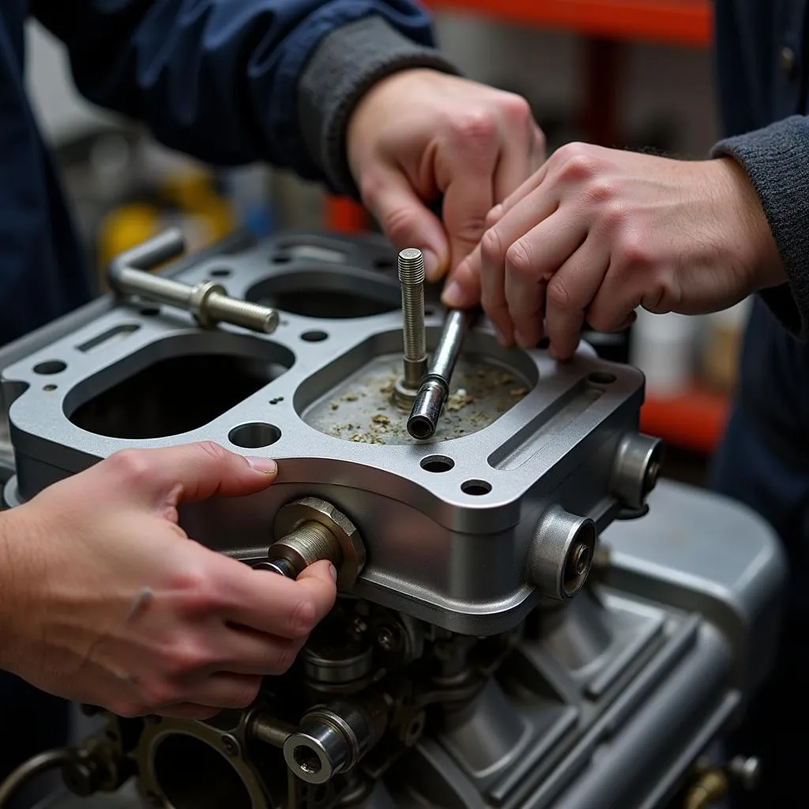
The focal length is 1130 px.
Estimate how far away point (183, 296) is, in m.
0.678
